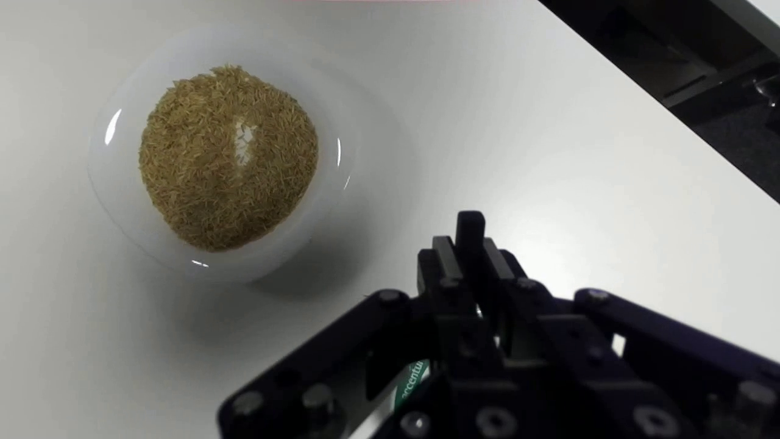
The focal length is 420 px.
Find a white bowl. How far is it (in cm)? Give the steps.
Pixel: (207, 47)
Endpoints: (148, 254), (294, 50)
Size in pixels = sqrt((294 - 148)^2 + (254 - 50)^2) = 251 px
Physical size ≈ 21.8 cm
Depth = focal length * physical size / size in pixels = 420 * 21.8 / 251 = 36.5 cm
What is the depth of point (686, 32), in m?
0.66
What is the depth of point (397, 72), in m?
0.40
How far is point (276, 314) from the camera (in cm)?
38.4
